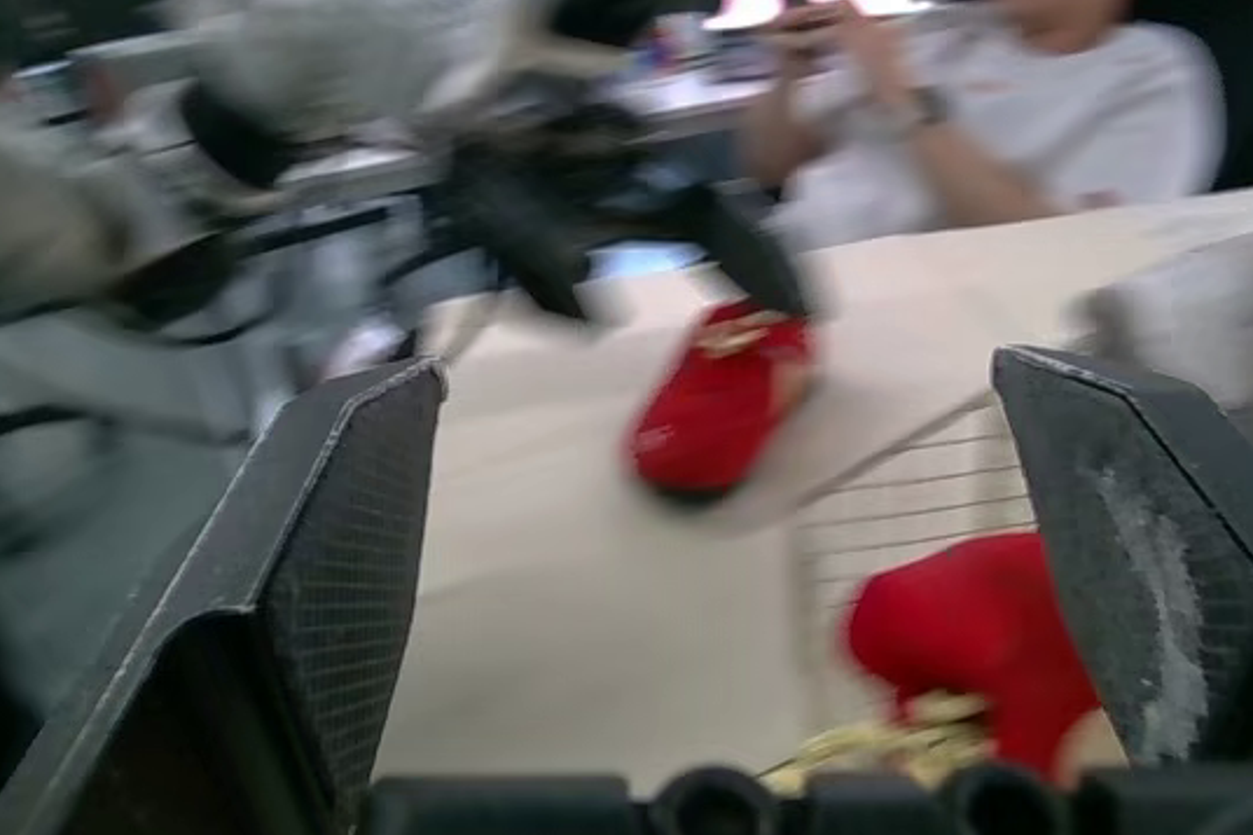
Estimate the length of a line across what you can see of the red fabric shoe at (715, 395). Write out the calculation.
Physical span ≈ 6.6 cm
Edge pixels: (674, 370), (773, 432)
Apparent span = √((773 - 674)² + (432 - 370)²) = 117 px
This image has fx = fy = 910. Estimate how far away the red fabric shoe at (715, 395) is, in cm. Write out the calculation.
Depth = focal length · physical span / apparent span = 910 · 6.6 / 117 = 51.3 cm
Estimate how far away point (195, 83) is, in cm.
35.5
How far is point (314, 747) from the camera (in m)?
0.065
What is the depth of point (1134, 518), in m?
0.074
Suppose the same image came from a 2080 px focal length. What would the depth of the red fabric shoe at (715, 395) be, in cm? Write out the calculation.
Depth = focal length · physical span / apparent span = 2080 · 6.6 / 117 = 117.3 cm
